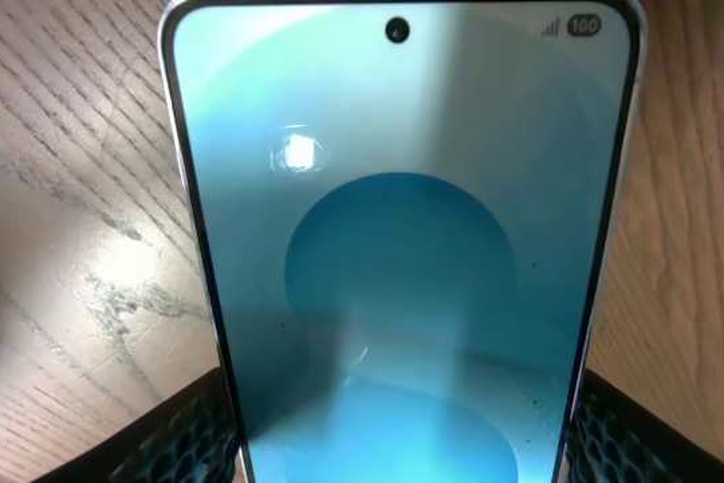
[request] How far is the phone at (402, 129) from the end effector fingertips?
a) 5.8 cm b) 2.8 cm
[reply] a)
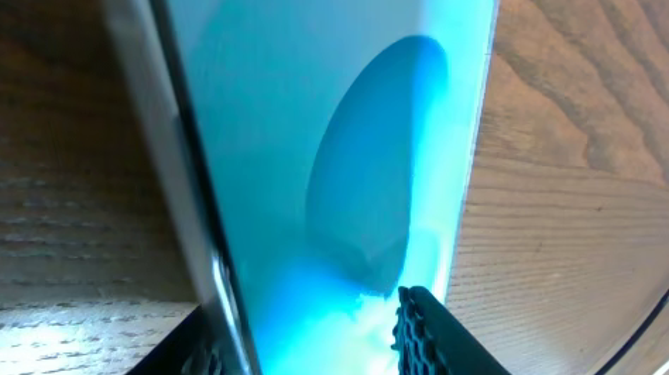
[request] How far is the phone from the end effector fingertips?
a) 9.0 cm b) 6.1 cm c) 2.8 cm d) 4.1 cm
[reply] b)
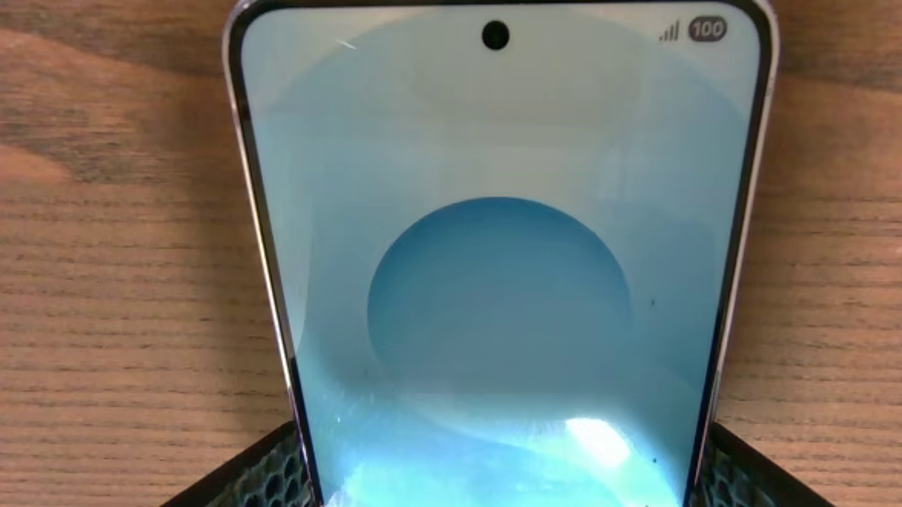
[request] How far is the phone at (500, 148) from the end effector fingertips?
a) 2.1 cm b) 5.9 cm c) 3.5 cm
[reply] b)
